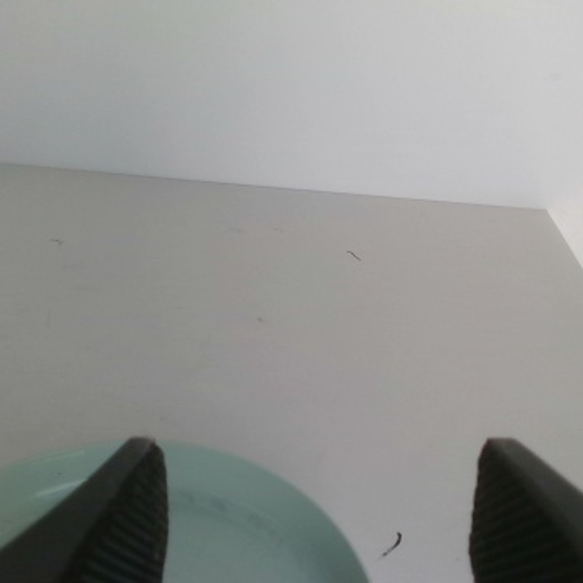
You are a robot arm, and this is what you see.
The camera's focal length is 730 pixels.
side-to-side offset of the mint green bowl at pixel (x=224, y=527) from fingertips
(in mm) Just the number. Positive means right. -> -34
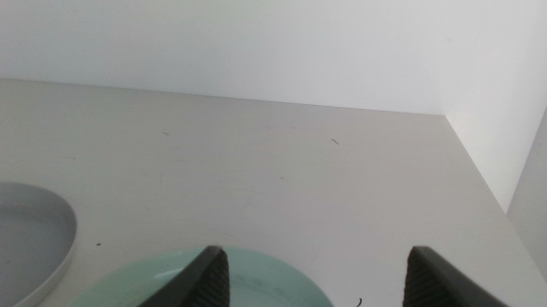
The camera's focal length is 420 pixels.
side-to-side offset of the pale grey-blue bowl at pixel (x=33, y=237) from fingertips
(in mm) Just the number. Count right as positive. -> -226
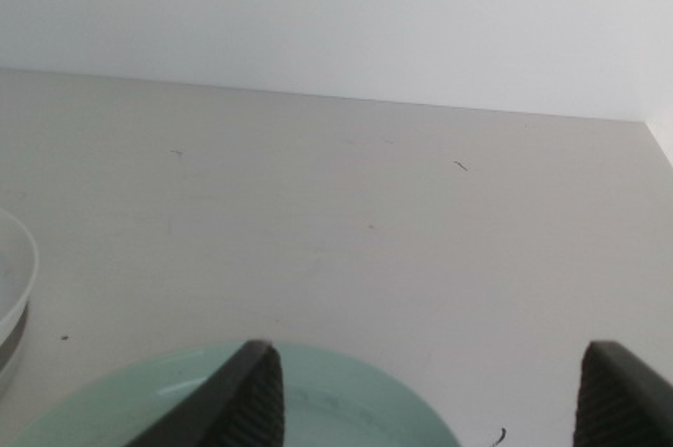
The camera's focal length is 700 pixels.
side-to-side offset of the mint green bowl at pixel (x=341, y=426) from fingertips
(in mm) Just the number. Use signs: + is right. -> -32
